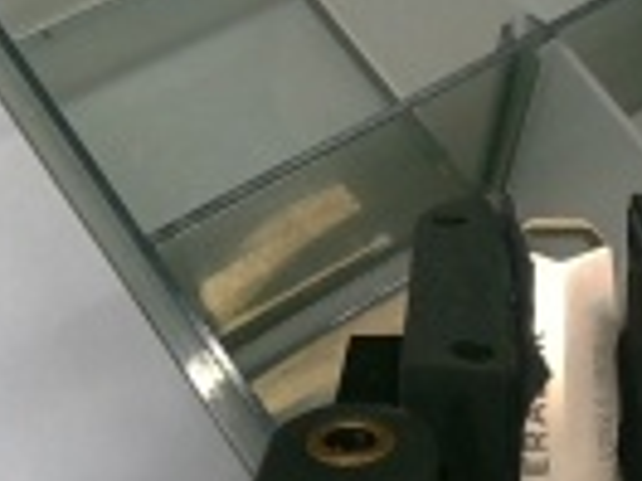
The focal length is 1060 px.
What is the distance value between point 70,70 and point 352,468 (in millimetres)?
113

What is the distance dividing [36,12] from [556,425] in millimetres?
115

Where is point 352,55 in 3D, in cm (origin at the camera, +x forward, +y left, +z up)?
(16.7, -0.6, 2.9)

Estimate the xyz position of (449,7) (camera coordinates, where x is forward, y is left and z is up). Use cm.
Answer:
(13.1, -1.6, 2.9)

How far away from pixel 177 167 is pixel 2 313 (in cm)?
3.1

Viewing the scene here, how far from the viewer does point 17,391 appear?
14.5 centimetres

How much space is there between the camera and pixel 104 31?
0.557 ft

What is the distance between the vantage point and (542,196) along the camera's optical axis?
131mm

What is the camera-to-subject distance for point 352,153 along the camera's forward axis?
115 mm

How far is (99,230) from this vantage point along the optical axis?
11.3cm

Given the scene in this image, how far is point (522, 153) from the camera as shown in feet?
0.43

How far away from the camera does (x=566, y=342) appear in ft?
0.30

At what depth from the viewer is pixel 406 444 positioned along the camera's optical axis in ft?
0.23

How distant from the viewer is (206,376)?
0.10 m

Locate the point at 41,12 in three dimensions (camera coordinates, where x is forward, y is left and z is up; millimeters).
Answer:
(171, 41, 34)

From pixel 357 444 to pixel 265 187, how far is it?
0.04 metres

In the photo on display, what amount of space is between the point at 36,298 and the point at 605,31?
0.274 feet

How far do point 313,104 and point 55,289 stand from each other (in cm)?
4.6
